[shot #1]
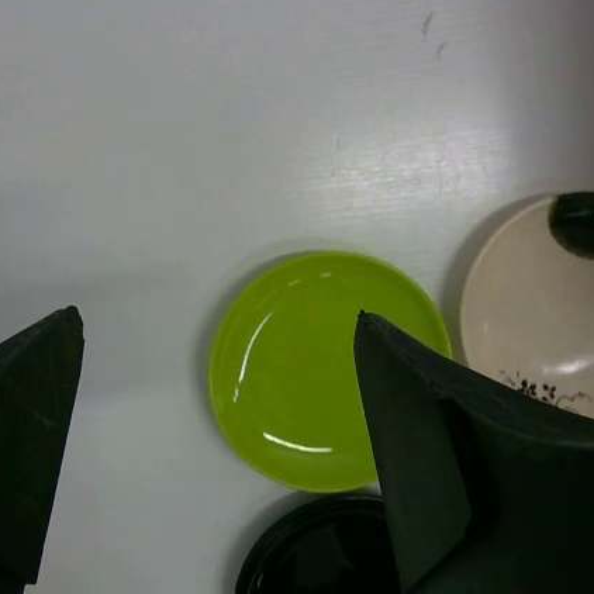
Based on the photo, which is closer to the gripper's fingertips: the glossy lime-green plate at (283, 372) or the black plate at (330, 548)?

The glossy lime-green plate

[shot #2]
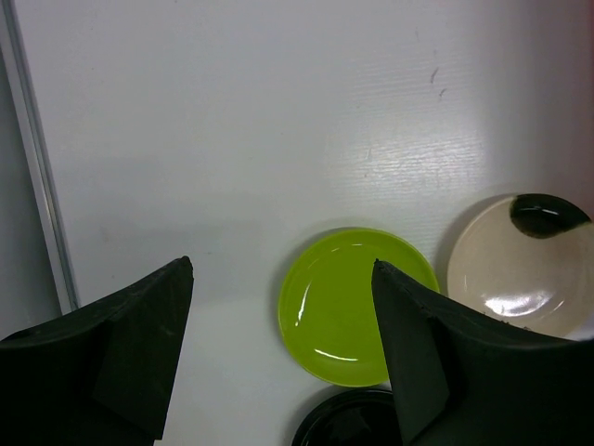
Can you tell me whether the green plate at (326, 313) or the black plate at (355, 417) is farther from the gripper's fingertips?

The black plate

